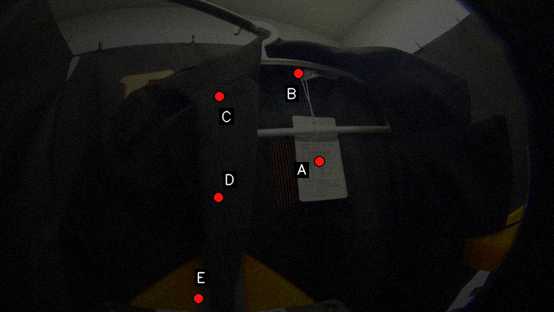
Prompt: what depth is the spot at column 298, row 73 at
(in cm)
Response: 20.9 centimetres

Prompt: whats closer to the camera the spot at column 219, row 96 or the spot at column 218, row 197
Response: The spot at column 218, row 197

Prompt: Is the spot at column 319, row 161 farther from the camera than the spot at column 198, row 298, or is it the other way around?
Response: The spot at column 319, row 161

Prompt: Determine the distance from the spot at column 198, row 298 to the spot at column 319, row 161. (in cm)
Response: 15.2 centimetres

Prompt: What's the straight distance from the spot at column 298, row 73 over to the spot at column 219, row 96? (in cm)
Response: 10.7 centimetres

